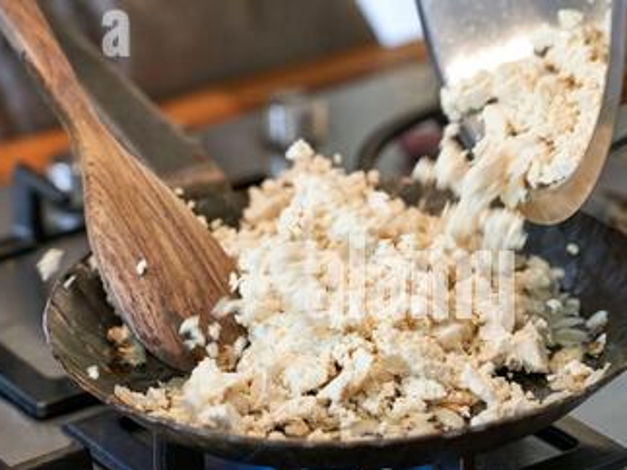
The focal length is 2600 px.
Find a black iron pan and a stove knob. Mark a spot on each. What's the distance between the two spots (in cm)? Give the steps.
Black iron pan: pixel (587, 278), depth ≈ 127.7 cm
Stove knob: pixel (296, 119), depth ≈ 163.9 cm
Difference across the image ≈ 19.1 cm
Depth difference = 163.9 − 127.7 = 36.2 cm
Straight-line distance = √(difference across the image² + depth difference²) = √(19.1² + 36.2²) = 40.9 cm
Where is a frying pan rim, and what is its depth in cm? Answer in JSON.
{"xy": [358, 445], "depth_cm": 110.3}
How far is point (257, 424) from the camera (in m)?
1.15
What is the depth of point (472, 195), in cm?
122.4
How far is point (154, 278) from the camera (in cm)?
121.6
